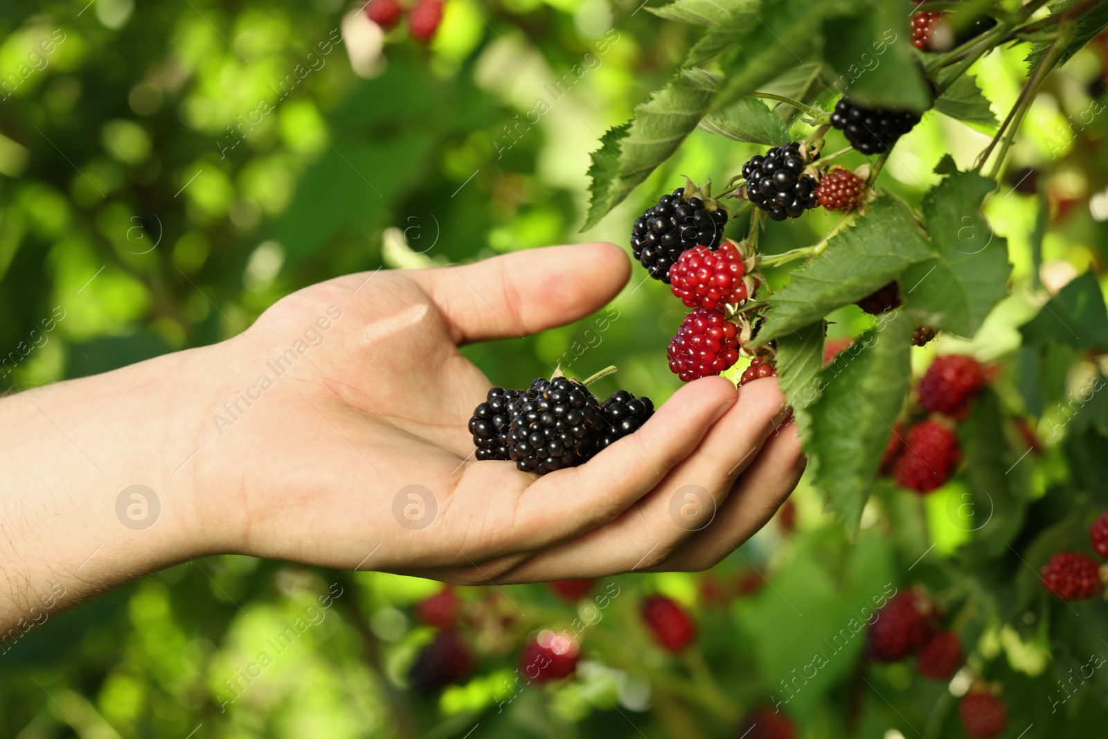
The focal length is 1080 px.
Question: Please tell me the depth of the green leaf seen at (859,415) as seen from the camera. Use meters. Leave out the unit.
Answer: 0.311

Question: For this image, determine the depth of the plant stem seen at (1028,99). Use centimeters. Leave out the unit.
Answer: 31.5

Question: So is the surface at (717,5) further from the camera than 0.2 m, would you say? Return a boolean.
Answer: true

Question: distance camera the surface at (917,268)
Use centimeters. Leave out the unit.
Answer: 31.3

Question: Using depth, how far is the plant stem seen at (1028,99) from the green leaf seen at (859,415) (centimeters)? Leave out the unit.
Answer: 10.5

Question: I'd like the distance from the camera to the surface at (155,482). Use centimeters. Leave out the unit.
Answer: 46.6

